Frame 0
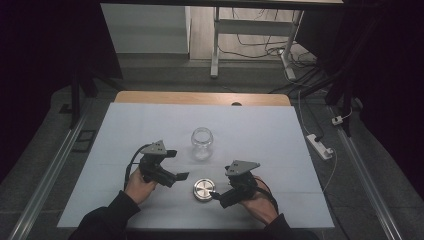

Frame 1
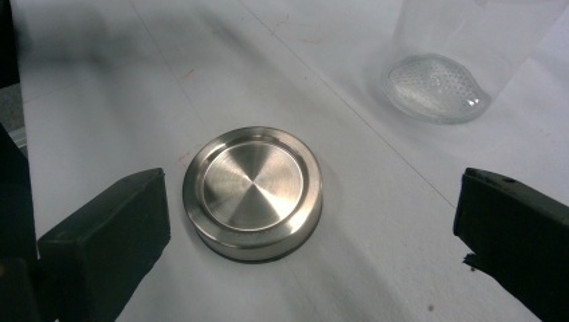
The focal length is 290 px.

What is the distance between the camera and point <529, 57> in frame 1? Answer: It's about 22.5 cm away.
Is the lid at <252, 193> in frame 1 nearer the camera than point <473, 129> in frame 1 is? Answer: Yes.
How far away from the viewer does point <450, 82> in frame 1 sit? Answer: 19.6 cm.
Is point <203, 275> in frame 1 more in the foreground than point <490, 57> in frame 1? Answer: Yes.
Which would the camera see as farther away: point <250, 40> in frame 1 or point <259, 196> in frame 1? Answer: Point <250, 40> in frame 1 is deeper.
